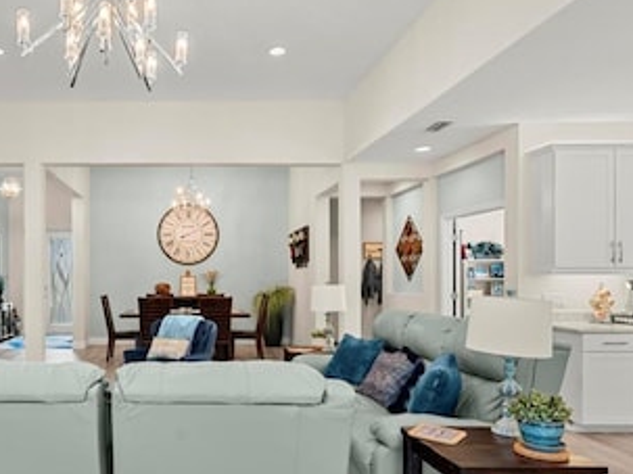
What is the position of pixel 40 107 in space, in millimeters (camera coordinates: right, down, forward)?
(-2956, -1398, 6469)

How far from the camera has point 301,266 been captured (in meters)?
10.3

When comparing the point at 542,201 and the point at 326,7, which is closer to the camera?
the point at 326,7

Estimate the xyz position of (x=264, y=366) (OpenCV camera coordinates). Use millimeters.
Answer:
(-158, 380, 1835)

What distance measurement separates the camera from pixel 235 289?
429 inches

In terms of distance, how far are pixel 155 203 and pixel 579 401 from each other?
7443 millimetres

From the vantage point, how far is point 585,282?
604 cm

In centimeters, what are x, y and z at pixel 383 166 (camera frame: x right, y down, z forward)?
(69, -79, 757)

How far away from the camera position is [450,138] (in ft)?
20.9

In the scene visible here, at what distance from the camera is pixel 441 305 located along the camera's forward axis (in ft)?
26.0

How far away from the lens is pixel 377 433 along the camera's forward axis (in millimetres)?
3050

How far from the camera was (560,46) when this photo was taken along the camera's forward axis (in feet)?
12.6

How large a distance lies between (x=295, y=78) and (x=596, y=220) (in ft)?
9.34

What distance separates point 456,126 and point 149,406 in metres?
4.67

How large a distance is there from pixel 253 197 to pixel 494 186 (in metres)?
5.15

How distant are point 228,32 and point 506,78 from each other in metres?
2.03

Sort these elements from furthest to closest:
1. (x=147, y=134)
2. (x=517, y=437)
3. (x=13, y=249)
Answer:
(x=13, y=249) > (x=147, y=134) > (x=517, y=437)

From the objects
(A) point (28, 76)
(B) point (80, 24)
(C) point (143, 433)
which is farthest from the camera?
(A) point (28, 76)

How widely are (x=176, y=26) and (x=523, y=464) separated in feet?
12.6

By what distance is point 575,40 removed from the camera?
3.76 m

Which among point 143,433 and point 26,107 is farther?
point 26,107

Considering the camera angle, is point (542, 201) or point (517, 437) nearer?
point (517, 437)

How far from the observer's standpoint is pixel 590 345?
5.35 metres
